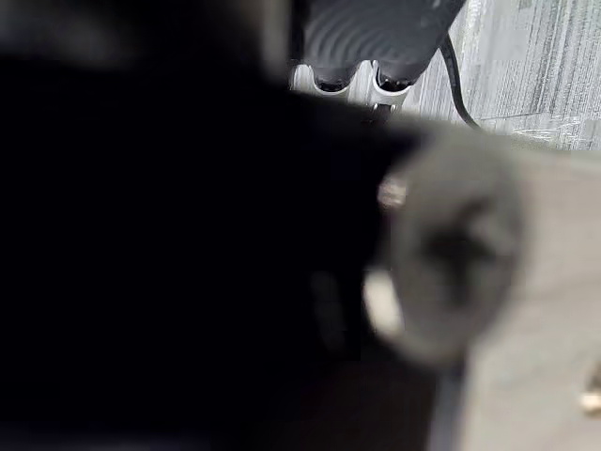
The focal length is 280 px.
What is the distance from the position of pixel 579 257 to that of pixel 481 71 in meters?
0.903

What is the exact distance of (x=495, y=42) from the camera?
700mm

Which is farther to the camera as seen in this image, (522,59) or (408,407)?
(522,59)

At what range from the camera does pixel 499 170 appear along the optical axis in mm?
71

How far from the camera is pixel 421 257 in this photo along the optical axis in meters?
0.094

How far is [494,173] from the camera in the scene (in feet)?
0.230

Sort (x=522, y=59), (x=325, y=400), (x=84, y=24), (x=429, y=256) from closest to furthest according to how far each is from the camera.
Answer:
(x=84, y=24), (x=325, y=400), (x=429, y=256), (x=522, y=59)

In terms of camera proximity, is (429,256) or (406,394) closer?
(406,394)

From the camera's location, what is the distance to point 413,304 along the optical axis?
0.212ft

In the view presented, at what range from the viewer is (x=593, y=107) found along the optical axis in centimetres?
53.2

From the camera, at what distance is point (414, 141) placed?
6.9 centimetres

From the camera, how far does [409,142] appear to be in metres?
0.068

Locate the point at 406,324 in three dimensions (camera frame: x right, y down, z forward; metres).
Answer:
(0.026, 0.020, 0.065)

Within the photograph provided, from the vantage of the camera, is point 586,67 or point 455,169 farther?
point 586,67

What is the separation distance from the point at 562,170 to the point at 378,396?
78 mm

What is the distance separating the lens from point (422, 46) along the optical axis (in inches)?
2.38

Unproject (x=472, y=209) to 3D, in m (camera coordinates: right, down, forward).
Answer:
(0.042, -0.006, 0.066)

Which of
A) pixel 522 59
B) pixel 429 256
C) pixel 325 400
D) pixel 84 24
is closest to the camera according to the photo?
pixel 84 24

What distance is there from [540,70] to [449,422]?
2.772ft

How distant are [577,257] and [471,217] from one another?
23 millimetres

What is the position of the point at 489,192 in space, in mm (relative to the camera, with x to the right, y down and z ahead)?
(47, -10, 68)

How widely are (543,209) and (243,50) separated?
0.073 metres

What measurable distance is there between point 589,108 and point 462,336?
2.496ft
